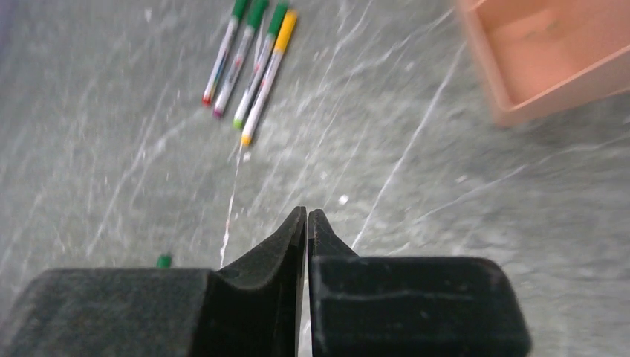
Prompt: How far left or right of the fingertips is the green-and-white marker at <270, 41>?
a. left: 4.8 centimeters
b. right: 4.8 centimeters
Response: a

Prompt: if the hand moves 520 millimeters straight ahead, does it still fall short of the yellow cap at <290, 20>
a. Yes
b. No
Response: b

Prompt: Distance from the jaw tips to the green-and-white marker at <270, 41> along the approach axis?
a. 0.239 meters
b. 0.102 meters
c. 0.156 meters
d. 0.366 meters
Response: a

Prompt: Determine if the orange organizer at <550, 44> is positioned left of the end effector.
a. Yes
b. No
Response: b

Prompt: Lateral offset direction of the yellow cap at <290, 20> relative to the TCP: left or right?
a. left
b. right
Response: a

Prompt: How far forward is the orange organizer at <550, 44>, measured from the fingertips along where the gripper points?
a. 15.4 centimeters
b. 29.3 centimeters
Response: a

